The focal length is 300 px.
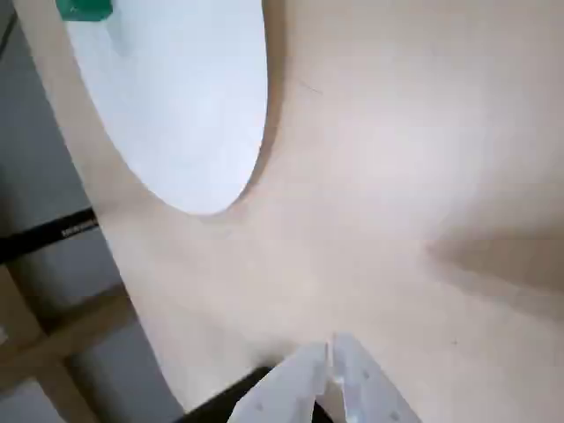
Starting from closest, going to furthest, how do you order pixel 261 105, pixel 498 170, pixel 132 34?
pixel 498 170
pixel 261 105
pixel 132 34

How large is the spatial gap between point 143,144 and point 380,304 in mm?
172

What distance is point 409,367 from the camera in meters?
0.14

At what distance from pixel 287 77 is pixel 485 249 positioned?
9.2 cm

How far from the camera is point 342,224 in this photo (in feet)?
0.43

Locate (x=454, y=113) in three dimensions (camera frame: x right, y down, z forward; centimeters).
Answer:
(5.6, -3.4, 8.8)

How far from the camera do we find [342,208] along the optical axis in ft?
0.42

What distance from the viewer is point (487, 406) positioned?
0.12m

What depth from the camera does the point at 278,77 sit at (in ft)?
0.40

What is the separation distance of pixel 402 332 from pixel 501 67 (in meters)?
0.10

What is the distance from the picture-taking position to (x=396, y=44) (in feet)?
0.30

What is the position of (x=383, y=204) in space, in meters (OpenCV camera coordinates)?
(0.047, -0.010, 0.115)

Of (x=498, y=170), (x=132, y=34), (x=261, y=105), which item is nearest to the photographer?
(x=498, y=170)

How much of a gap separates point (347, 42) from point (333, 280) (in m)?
0.10

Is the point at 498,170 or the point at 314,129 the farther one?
the point at 314,129

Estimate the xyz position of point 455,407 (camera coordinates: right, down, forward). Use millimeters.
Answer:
(86, 77, 133)

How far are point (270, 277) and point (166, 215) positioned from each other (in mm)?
111

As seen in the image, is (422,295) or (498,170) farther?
(422,295)

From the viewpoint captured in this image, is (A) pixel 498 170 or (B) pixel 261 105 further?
(B) pixel 261 105

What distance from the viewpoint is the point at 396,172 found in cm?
10.7

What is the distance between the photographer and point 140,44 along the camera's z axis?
0.546ft

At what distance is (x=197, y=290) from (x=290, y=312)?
0.10 metres

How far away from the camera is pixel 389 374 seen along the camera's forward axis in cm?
15.1
